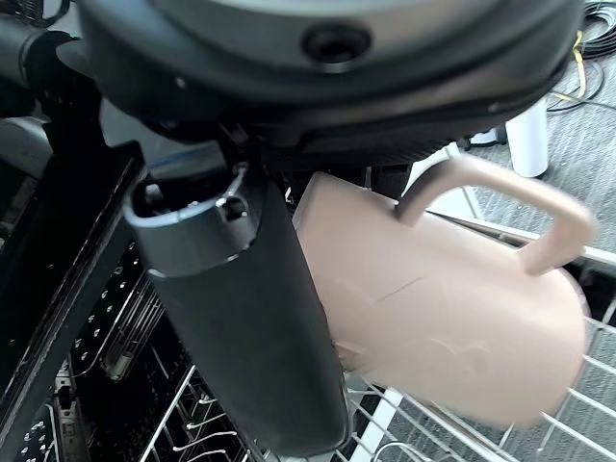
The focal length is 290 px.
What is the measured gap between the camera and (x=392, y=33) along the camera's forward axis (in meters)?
0.041

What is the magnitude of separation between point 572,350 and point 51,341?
0.232 meters

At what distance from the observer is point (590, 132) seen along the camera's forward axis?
0.564 m

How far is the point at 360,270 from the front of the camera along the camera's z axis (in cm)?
8.4

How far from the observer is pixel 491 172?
0.261 feet

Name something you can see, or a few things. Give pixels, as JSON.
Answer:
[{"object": "beige ceramic mug", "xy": [442, 309]}]

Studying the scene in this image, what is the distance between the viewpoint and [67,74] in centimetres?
12.4

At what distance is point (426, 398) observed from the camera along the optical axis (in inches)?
3.69

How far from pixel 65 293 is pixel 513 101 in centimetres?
20.2

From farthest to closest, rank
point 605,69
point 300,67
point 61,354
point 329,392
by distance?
point 605,69 → point 61,354 → point 329,392 → point 300,67

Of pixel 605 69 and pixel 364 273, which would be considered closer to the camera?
pixel 364 273

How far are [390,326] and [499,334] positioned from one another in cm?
3.2

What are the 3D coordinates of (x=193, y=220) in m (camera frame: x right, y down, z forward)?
(-0.020, -0.004, 0.051)

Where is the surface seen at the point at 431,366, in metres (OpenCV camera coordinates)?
(0.038, 0.038, 0.089)

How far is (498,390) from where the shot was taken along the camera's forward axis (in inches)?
3.57

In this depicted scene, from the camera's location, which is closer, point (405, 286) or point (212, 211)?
point (212, 211)

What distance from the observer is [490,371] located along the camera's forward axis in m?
0.089

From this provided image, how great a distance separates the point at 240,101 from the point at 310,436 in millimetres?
82
